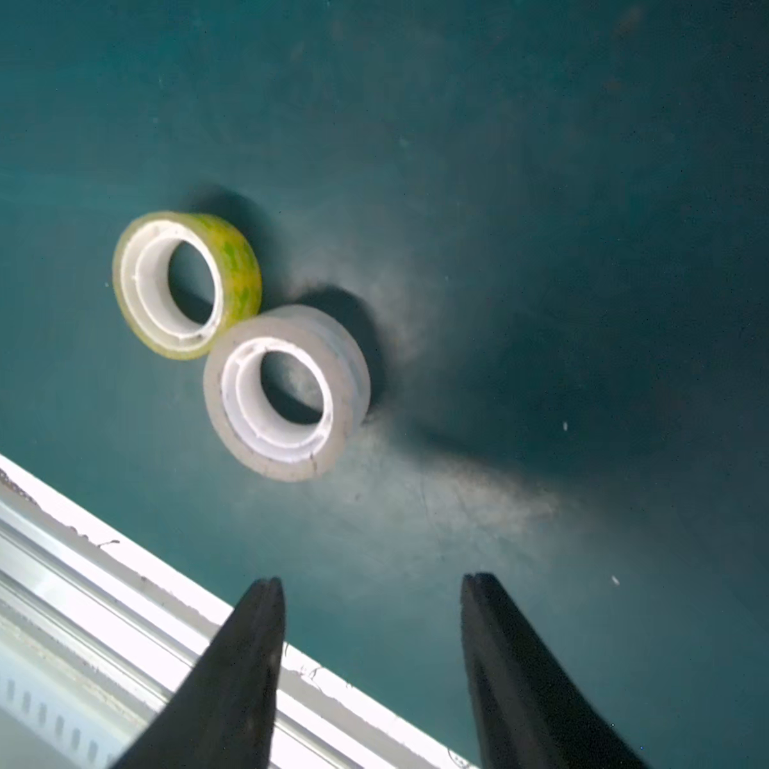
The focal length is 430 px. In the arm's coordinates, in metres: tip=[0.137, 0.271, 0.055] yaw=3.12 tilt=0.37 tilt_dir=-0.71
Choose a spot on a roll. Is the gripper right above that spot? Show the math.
Roll: at (173, 334)
Going straight down, the gripper lands at: (405, 505)
Gap right in the picture ~ -0.071 m
Gap up in the picture ~ 0.050 m
Picture right, in the arm's axes = (cos(yaw), sin(yaw)) = (cos(3.12), sin(3.12)) = (-1.000, 0.022)
Picture up, in the arm's axes = (-sin(yaw), cos(yaw)) = (-0.022, -1.000)
Move = gap right * picture right + gap up * picture up = -0.071 * (-1.000, 0.022) + 0.050 * (-0.022, -1.000) = (0.070, -0.052) m
New position = tip + move = (0.137, 0.271) + (0.070, -0.052) = (0.207, 0.219) m
Distance to move = sqrt(0.070**2 + (-0.052)**2) = 0.087 m
Lined up (within 0.02 m)? 0.087 >= 0.02, so no
